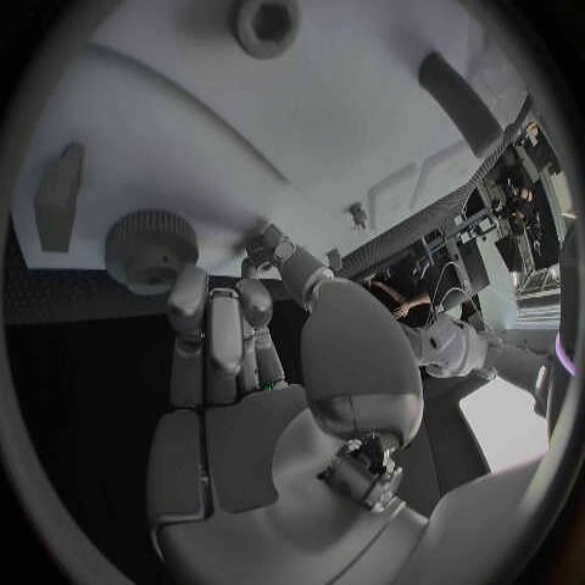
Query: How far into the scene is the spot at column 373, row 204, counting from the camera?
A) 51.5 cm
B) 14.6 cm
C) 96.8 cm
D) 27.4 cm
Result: B)
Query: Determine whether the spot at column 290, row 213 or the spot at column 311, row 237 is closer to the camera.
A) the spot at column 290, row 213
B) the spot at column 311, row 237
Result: A)
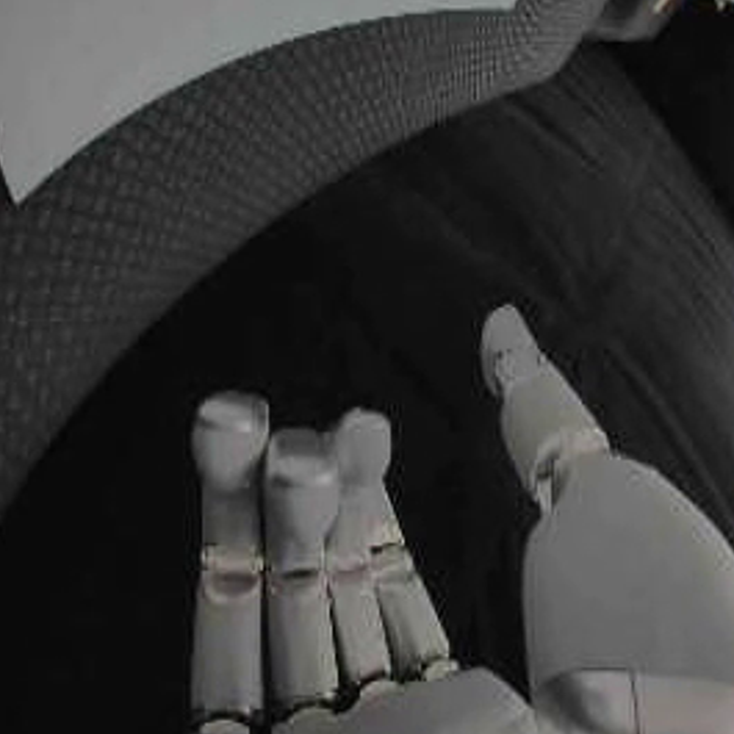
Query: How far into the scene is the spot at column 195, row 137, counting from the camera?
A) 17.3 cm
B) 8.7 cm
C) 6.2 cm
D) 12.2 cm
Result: A)
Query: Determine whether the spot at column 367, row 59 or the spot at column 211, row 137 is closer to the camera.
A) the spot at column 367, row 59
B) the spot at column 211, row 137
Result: B)
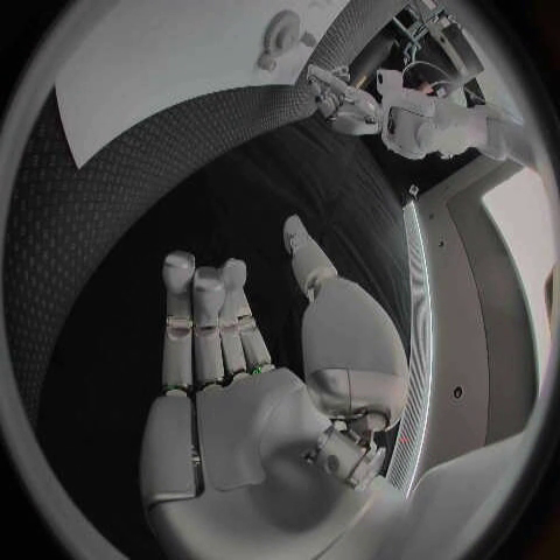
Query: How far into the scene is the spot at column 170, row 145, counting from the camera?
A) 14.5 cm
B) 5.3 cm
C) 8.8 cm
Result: A)
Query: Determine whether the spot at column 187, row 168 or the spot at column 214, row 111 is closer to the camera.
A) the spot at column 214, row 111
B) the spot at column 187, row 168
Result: A)
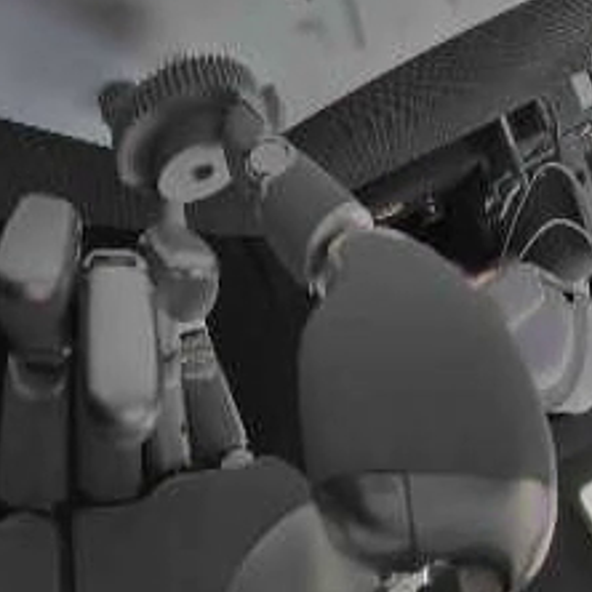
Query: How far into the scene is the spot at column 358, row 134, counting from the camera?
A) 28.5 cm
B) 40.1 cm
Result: B)
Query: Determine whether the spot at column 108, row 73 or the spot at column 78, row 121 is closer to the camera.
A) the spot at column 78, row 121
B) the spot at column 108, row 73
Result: B)
